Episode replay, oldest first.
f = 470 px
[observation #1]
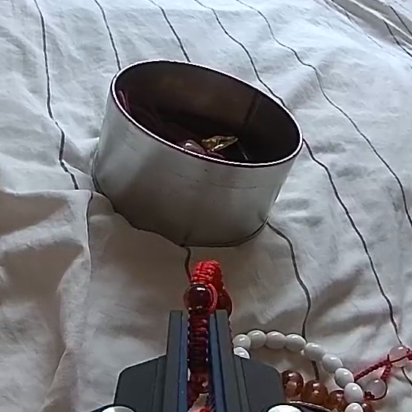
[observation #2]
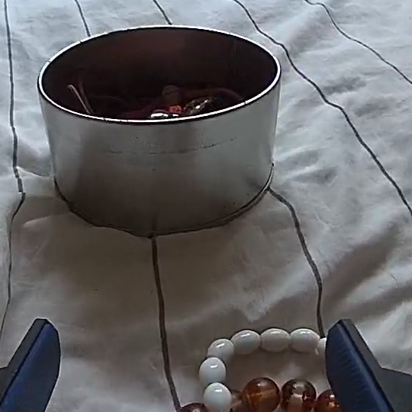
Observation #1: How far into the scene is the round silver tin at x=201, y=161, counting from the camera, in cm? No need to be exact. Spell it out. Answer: nineteen centimetres
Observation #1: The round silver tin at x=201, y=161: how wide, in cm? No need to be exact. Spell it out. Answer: nine centimetres
